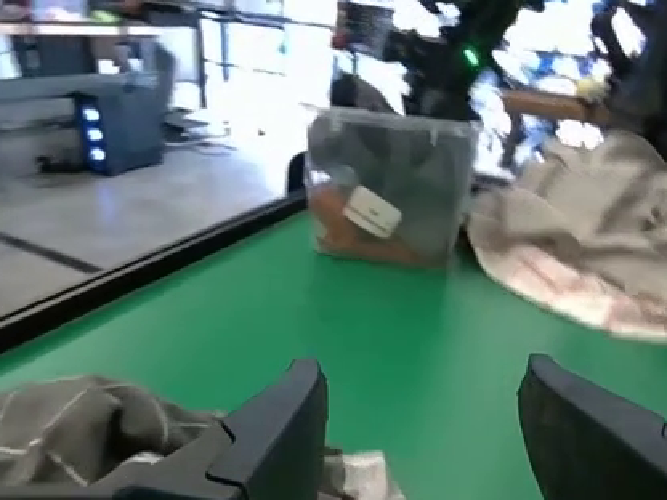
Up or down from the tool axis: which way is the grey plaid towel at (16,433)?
down
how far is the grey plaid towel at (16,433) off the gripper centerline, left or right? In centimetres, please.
left: 14.3 centimetres
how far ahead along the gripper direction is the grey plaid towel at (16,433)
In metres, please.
0.065 metres
